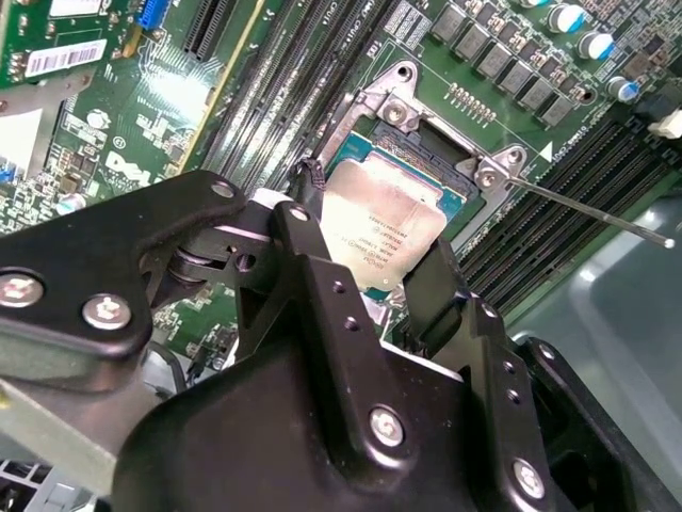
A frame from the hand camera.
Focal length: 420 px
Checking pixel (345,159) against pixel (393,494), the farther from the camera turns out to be pixel (345,159).
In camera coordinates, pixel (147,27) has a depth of 14.4 centimetres.
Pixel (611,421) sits 10.1 centimetres from the camera.
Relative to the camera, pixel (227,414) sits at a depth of 6.0 centimetres.
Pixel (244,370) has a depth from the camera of 7.0 centimetres.
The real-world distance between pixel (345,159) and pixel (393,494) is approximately 10.3 centimetres.
